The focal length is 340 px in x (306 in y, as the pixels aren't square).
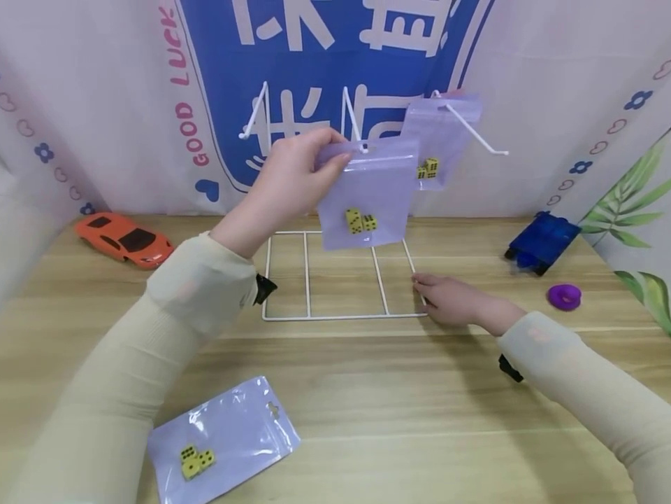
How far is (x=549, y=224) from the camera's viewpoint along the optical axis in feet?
2.156

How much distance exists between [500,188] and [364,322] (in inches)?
16.28

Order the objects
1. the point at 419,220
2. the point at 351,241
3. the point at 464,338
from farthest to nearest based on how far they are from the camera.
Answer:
the point at 419,220
the point at 464,338
the point at 351,241

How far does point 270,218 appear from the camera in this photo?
0.882 feet

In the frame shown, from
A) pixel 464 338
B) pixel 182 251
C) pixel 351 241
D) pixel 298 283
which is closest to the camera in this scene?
pixel 182 251

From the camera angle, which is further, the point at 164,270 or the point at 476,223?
the point at 476,223

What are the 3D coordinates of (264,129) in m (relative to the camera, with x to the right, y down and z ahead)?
(-0.106, -0.203, 0.499)

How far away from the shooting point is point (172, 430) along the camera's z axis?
37.5 centimetres

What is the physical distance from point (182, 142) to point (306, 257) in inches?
11.37

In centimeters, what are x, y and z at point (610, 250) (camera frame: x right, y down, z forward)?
(52.3, -0.4, 64.7)

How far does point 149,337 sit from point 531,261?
1.921ft

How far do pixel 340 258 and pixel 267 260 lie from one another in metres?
0.128

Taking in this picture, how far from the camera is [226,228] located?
0.867 feet

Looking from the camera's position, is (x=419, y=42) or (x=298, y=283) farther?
(x=298, y=283)

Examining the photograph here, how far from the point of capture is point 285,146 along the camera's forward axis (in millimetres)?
276

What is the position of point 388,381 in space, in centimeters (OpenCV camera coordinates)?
(6.9, 18.7, 43.8)

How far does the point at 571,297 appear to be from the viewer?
0.529 metres

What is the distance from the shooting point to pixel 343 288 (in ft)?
1.802

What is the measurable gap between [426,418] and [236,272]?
0.320 metres

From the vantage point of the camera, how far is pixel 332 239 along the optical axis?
382mm

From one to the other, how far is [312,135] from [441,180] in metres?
0.303

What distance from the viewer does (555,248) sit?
60.3cm

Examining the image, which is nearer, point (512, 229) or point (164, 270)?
point (164, 270)
